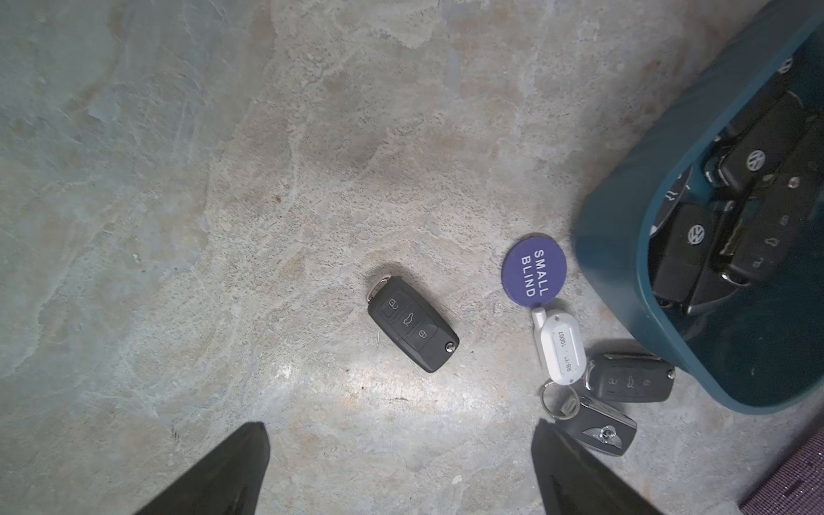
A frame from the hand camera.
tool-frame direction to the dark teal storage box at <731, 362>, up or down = down
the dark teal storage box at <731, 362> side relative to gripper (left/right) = right
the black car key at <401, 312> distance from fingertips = 9 cm
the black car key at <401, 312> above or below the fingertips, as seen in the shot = above
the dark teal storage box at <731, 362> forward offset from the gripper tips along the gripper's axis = 8 cm
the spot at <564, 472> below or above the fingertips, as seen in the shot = below
